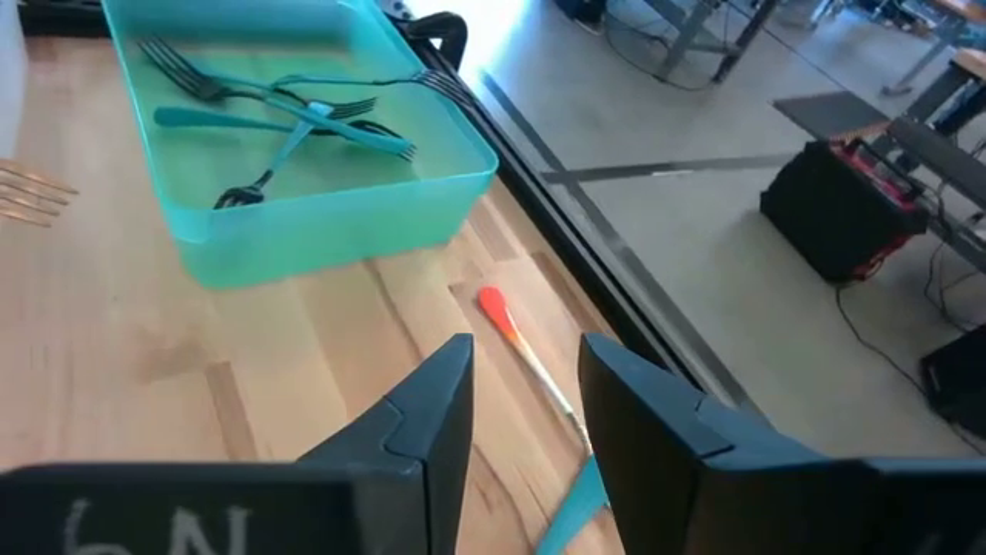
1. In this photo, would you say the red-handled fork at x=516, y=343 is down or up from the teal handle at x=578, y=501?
up
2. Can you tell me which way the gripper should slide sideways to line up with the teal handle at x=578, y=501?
right
